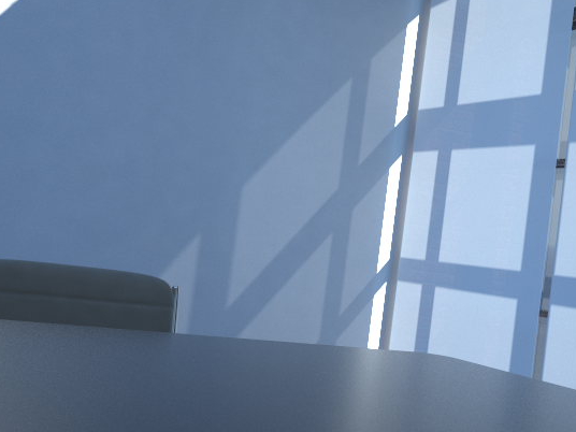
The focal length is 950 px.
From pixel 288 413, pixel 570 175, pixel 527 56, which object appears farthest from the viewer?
pixel 527 56

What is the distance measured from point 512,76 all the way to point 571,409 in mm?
3395

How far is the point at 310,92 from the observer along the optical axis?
17.6 ft

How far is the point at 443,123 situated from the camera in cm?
533

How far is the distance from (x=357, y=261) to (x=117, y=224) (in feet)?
4.74

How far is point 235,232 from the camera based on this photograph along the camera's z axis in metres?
5.18

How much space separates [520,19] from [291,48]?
1.26 metres

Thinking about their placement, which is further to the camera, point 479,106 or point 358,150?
point 358,150

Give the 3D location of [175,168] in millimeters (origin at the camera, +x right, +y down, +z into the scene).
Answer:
(-590, -252, 5014)

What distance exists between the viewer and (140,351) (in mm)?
1727

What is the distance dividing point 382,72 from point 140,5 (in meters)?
1.49

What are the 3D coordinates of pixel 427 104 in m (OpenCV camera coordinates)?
(0.81, -0.64, 5.49)

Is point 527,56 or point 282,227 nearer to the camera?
point 527,56

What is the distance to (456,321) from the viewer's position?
16.4ft

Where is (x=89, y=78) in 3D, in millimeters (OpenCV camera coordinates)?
(-998, -690, 4798)

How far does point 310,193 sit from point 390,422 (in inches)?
161

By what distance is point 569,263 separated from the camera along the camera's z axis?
4.32 meters

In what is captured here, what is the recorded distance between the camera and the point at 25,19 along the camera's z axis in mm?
4646

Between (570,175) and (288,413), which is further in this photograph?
(570,175)

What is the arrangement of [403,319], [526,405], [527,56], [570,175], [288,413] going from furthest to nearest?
[403,319]
[527,56]
[570,175]
[526,405]
[288,413]

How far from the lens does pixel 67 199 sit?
476 centimetres

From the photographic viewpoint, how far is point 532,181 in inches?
181

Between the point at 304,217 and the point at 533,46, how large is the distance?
1.55m
